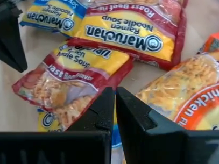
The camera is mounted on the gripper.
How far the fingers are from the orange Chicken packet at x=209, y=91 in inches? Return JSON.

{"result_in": 4.4}

